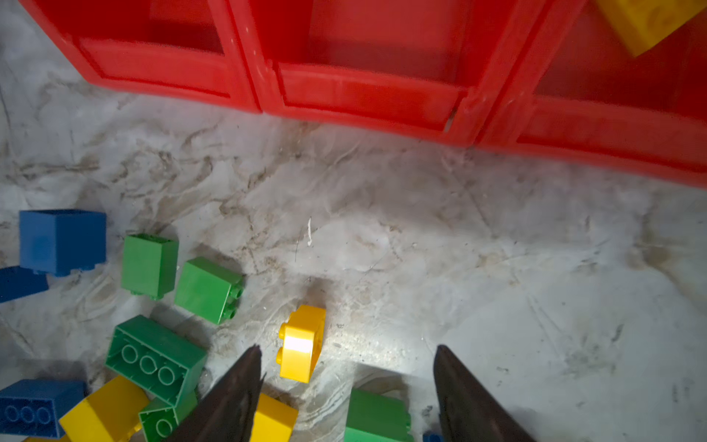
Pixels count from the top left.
If the small yellow brick at (x=302, y=344) stays put and the blue brick at (x=63, y=241) is nudged sideways toward it, is the blue brick at (x=63, y=241) nudged left or right?
A) right
B) left
Answer:
A) right
If someone looked at this image through the back of the sheet, on which side of the small yellow brick at (x=302, y=344) would they see the blue brick at (x=63, y=241), left or right?
A) right
B) left
Answer:
A) right
For the long green brick at (x=155, y=359) to be kept by the crop, which half of the frame should be trimmed off, left or right?
A) left
B) right
Answer:
B) right
Does a band rising from the image's bottom edge touch the blue brick at (x=63, y=241) before it touches the small yellow brick at (x=302, y=344)?
A) no
B) yes
Answer:
A) no
Would it be wrong to say the long green brick at (x=155, y=359) is in the right half of the picture?
A) yes
B) no
Answer:
A) yes
